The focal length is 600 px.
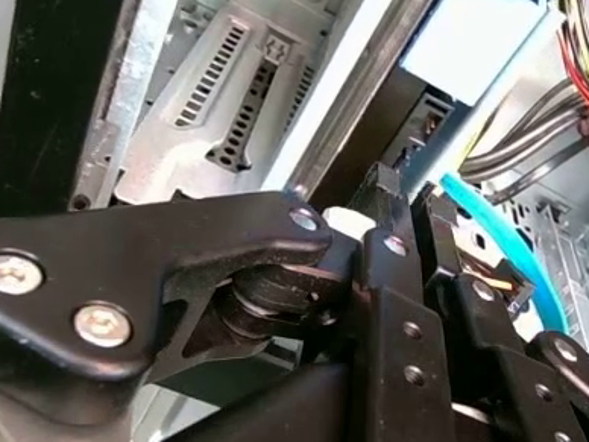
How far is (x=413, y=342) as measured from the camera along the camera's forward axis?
88 mm

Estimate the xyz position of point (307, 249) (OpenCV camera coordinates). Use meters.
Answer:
(0.002, 0.005, 0.107)

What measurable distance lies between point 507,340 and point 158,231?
6.6 cm

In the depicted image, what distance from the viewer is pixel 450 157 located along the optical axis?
15.9 centimetres

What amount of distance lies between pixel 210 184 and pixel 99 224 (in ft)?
0.37

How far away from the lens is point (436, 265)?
0.13 m

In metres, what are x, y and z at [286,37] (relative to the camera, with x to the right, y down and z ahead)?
(-0.003, -0.088, 0.295)

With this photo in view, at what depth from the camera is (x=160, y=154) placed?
19.7 centimetres

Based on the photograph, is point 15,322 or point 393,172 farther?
point 393,172

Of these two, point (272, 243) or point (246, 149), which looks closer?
point (272, 243)

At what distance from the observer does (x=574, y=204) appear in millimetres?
332

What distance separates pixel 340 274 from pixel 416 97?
57 mm

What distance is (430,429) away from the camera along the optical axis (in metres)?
0.07

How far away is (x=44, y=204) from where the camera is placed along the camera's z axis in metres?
0.16

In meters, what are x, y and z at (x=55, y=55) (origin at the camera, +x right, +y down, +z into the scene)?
(-0.049, -0.034, 0.131)

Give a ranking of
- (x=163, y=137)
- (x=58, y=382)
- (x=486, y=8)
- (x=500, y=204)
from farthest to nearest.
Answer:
(x=500, y=204) → (x=163, y=137) → (x=486, y=8) → (x=58, y=382)

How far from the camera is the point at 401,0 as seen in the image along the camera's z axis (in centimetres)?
13.6

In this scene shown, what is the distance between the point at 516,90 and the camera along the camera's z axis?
29.4cm

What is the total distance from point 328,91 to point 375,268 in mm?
57

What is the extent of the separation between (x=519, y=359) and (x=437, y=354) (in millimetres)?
20

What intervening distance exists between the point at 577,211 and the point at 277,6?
20.2cm

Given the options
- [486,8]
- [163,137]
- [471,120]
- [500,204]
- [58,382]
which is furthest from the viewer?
[500,204]

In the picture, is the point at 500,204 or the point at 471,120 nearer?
the point at 471,120
